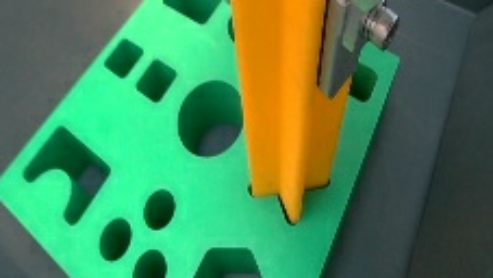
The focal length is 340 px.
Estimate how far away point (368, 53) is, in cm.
28.5
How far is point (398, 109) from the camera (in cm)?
31.9
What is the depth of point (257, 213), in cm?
23.1
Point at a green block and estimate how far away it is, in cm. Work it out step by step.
Pixel: (116, 185)
Edge pixels: (58, 107), (332, 241)
Apparent size = √((332 − 58)² + (241 − 107)²) = 305 px
True size ≈ 23.2 cm
Depth = focal length × true size / apparent size = 340 × 23.2 / 305 = 25.9 cm
